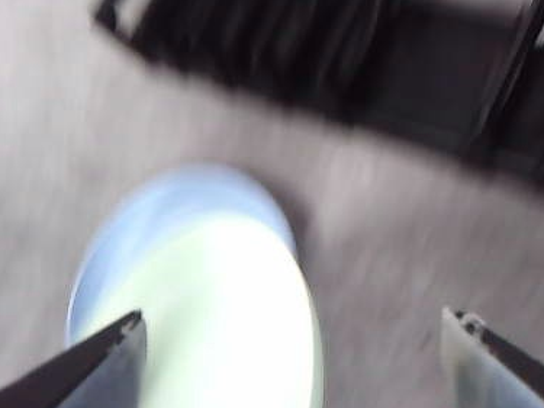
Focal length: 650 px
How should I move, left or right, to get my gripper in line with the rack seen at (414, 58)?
I'd say right.
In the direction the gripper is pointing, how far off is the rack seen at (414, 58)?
Looks like 368 millimeters.
